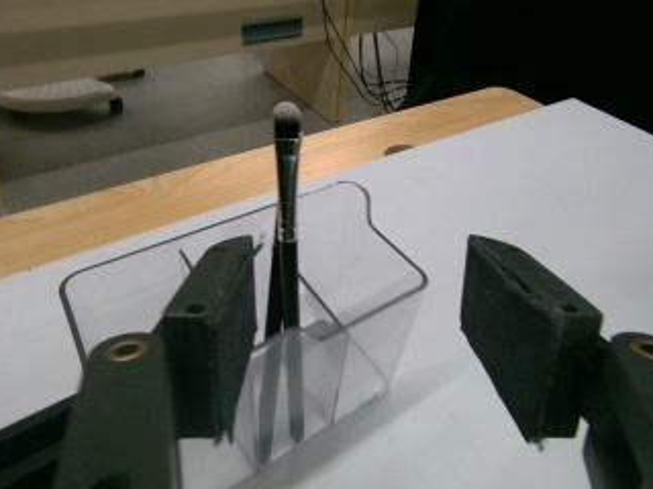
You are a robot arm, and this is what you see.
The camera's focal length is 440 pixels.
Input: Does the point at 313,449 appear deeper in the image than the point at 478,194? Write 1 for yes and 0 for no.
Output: 0
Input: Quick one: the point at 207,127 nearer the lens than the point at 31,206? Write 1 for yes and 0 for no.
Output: 0
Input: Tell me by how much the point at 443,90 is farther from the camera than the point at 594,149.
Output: Around 1033 mm.
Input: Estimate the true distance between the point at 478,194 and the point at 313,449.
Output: Around 260 mm.
